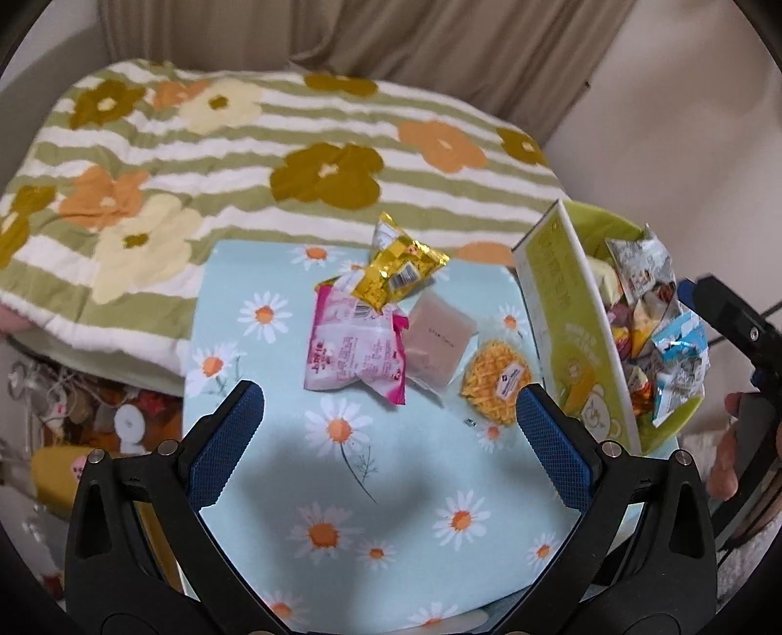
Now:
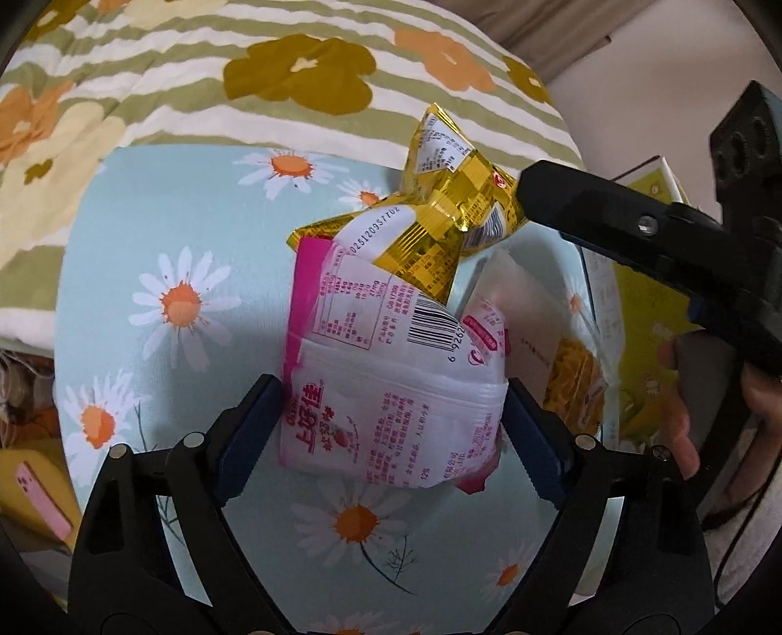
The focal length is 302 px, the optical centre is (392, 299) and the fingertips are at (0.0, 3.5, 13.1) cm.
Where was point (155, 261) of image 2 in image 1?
[252, 296]
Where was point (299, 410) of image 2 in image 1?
[314, 355]
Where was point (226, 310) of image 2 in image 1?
[285, 318]
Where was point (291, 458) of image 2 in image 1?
[309, 380]
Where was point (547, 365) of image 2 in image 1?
[453, 347]
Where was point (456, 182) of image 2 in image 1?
[384, 255]
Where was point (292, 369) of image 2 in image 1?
[313, 339]
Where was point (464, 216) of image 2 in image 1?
[387, 270]
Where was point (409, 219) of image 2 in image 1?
[362, 274]
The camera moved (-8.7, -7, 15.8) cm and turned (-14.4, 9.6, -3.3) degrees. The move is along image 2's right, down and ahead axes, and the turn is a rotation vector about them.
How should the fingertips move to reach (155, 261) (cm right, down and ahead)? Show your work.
In image 1: (252, 296)
Lens distortion: too large to triangulate
Depth: about 11.7 cm
Right of the camera: about -12.0 cm
Down from the camera: about -1.9 cm
From the fingertips = (right, down, depth) - fingertips = (-12.0, -1.9, 11.7) - (0.0, 3.5, 13.1) = (-12.0, -5.4, -1.4) cm
Between the fingers? no
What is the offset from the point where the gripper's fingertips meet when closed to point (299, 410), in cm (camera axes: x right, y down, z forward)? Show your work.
In image 1: (314, 355)
Lens distortion: small
With the camera's turn undone = (314, 355) rotated by (14.4, -9.6, 3.3) degrees = (257, 273)
Shift in y = 273 - 410 = -137 px
Pixels from centre = 273 - 299 = -26 px
Depth = (focal length * move down - pixels from centre * move ahead) / shift = (302 * (-7) - (-26) * 15.8) / (-137) = (-2114 - (-410.8)) / (-137) = -1703.2 / (-137) = 12.4 cm
Right of the camera: about -4.1 cm
Down from the camera: about 5.0 cm
From the fingertips = (right, down, depth) - fingertips = (-4.1, 5.0, 12.4) - (0.0, 3.5, 13.1) = (-4.1, 1.5, -0.7) cm
Between the fingers? maybe
